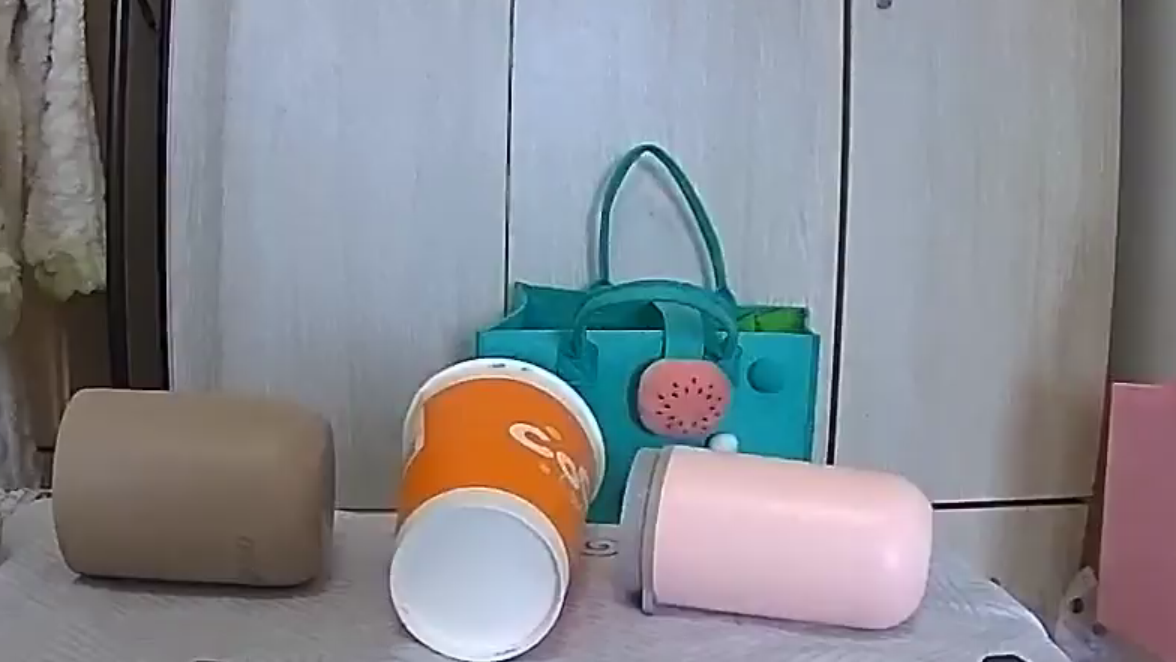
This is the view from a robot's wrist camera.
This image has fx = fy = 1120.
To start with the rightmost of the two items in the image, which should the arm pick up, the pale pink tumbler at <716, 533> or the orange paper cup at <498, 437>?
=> the pale pink tumbler
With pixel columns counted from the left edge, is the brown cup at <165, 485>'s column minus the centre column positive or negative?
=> negative
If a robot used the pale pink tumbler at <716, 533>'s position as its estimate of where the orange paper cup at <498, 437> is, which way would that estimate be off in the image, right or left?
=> right
